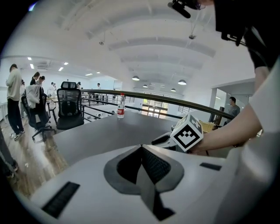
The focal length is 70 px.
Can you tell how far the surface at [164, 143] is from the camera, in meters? 0.209
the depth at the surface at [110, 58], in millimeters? 3259
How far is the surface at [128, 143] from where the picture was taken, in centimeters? 29.3
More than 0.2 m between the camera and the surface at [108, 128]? yes
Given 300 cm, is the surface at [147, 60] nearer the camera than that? no
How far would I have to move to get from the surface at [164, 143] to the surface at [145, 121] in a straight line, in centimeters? 43.2
